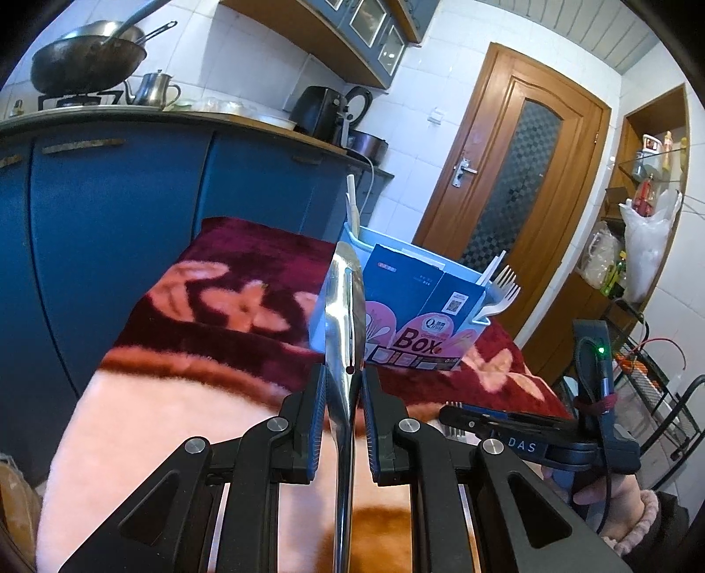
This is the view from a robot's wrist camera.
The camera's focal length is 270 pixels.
- Pick the nearer of the spoon @ <346, 309> and point <194, 323>.
- the spoon @ <346, 309>
- If I'm looking through this camera, how far away is point <171, 415>? Use cm.
- 14.3 cm
- Length of the straight line joining the spoon @ <346, 309> and point <540, 148>? Use cm.
- 165.6 cm
- What's the distance to point <413, 79> from the camera position? Use cm.
- 119.5 cm
- How far apart, point to point, are point <194, 323> and point <538, 182>? Use cm.
- 165.2 cm
- Which is the more distant of point <357, 217> and point <538, 182>?
- point <538, 182>
- How far does point <540, 148> lie from the point of view of this shot? Use cm.
- 104.5 cm
